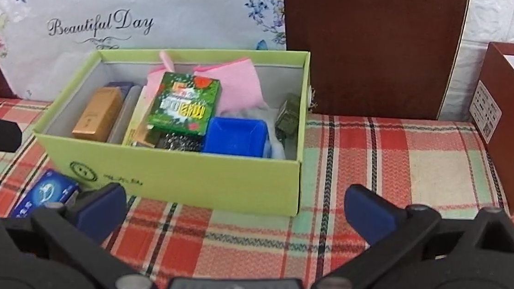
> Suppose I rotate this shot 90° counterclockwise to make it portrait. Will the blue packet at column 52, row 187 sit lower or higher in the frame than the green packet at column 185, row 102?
Lower
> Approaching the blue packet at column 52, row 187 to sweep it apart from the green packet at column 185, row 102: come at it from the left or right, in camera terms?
Right
